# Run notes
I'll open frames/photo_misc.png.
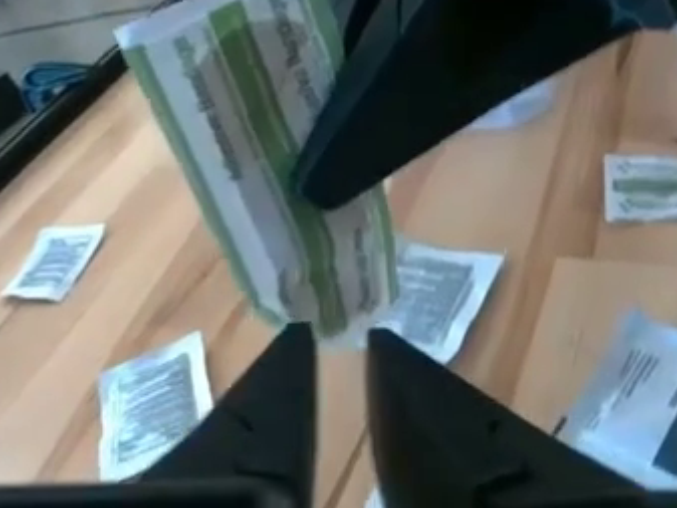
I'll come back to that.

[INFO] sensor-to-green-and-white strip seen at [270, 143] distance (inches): 5.0
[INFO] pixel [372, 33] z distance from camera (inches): 4.9
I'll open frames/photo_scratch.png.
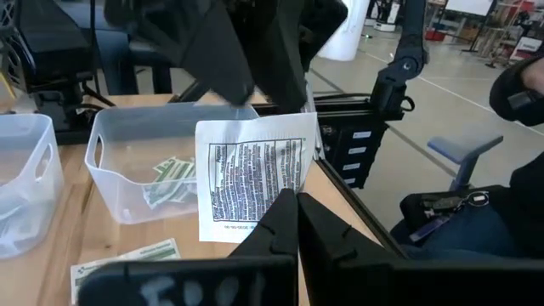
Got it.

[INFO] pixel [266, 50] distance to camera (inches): 5.6
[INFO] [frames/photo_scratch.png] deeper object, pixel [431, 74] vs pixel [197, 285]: pixel [431, 74]
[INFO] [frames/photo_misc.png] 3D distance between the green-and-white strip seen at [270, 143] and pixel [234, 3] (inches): 1.1
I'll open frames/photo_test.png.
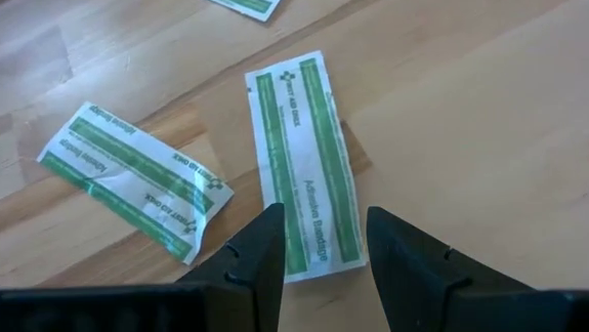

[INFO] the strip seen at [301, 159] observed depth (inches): 5.0
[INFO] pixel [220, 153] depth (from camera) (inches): 5.4
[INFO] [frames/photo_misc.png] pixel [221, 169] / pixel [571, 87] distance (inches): 10.3
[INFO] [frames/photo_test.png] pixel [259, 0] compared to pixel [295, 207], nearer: pixel [295, 207]
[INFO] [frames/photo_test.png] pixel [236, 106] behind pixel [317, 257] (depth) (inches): 1.1
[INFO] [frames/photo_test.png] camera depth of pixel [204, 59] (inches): 6.0
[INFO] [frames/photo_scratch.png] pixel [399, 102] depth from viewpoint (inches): 23.5
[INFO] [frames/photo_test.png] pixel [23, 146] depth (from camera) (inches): 6.1
